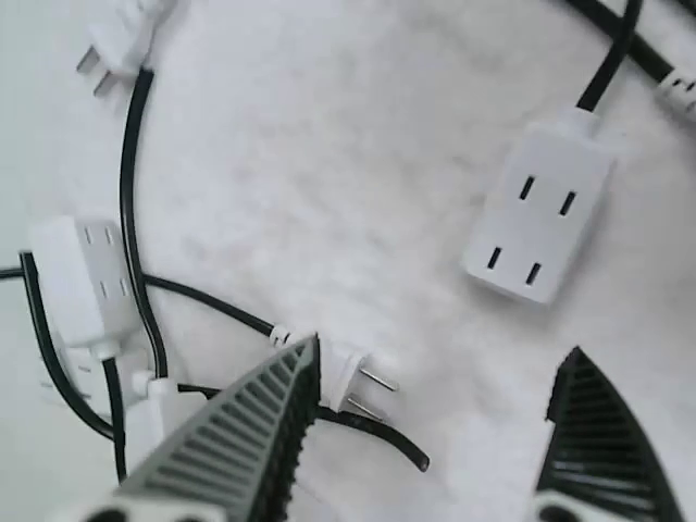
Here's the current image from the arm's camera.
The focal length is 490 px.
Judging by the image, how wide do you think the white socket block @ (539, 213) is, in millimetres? The true width of the white socket block @ (539, 213) is 29 mm.
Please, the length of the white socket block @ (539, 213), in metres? From one end to the other, the white socket block @ (539, 213) is roughly 0.051 m.
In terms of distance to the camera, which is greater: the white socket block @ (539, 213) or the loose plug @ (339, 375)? When the white socket block @ (539, 213) and the loose plug @ (339, 375) are compared by camera distance, the farther is the loose plug.
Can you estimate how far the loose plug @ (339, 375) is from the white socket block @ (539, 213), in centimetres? The estimated distance from the loose plug @ (339, 375) to the white socket block @ (539, 213) is 9.1 cm.
